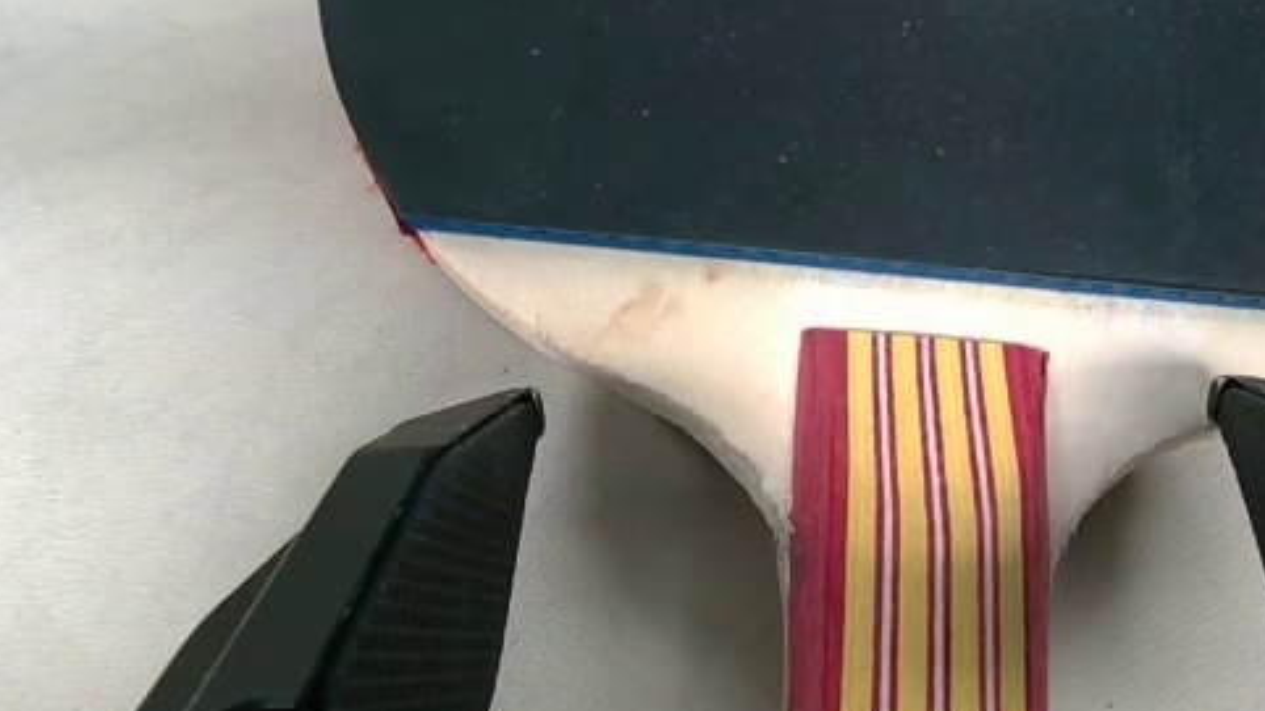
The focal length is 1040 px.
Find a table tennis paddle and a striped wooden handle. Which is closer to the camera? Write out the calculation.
Table tennis paddle: pixel (919, 87), depth ≈ 11.5 cm
Striped wooden handle: pixel (919, 554), depth ≈ 9.3 cm
Comparison: 9.3 < 11.5
Closer to the camera: striped wooden handle
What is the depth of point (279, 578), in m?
0.067
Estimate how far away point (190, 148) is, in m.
0.135
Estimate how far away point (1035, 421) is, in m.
0.102
